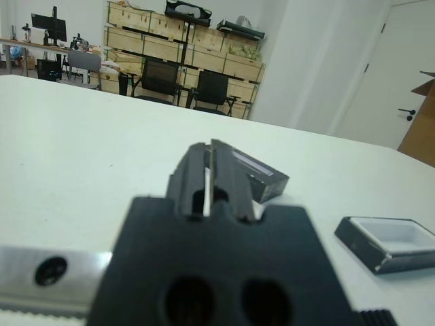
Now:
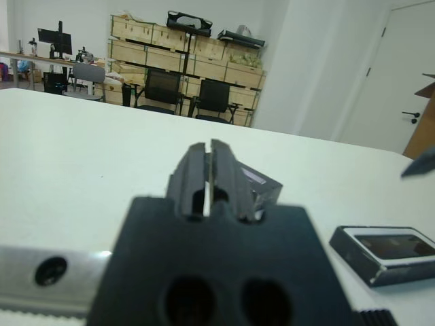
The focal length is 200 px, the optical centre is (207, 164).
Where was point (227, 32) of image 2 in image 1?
[226, 22]
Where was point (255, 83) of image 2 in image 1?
[254, 76]
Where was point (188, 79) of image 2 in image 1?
[186, 69]
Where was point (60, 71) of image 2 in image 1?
[54, 59]
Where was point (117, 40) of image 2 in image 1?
[113, 27]
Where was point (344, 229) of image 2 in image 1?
[351, 219]
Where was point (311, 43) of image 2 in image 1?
[311, 37]
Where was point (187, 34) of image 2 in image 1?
[186, 24]
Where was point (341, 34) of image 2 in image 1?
[341, 28]
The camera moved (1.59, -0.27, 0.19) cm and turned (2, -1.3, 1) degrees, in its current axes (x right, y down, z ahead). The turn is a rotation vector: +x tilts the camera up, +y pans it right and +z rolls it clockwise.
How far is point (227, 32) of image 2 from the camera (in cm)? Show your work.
Match in image 1: (226, 22)
Lens distortion: small
Corrected for the turn = (226, 22) rotated by (-2, 1.3, -1) degrees = (228, 32)
Disparity in x = 228 - 227 = 1 px, too small to triangulate
Estimated depth ≈ 275.3 cm
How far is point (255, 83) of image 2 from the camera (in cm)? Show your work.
Match in image 1: (254, 76)
Lens distortion: small
Corrected for the turn = (254, 76) rotated by (-2, 1.3, -1) degrees = (257, 83)
Disparity in x = 257 - 255 = 2 px, too small to triangulate
Estimated depth ≈ 295.0 cm
